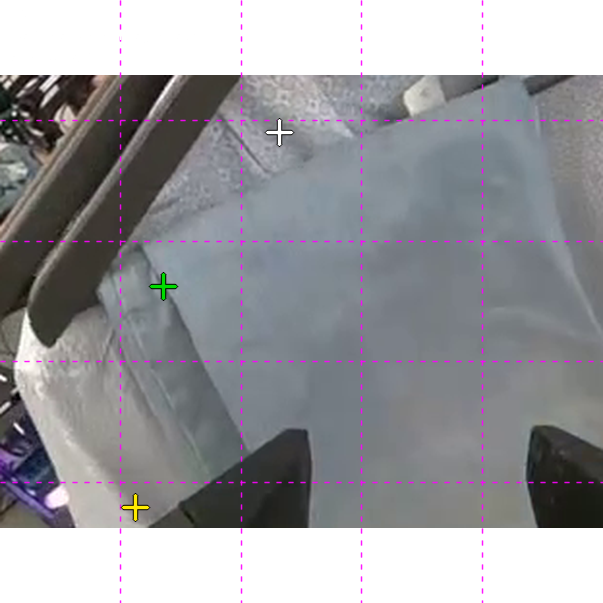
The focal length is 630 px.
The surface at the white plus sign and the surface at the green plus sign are 8.7 cm apart.
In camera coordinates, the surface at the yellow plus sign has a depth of 26.5 cm.
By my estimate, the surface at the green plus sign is 26.4 cm from the camera.
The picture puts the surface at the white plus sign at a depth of 28.9 cm.
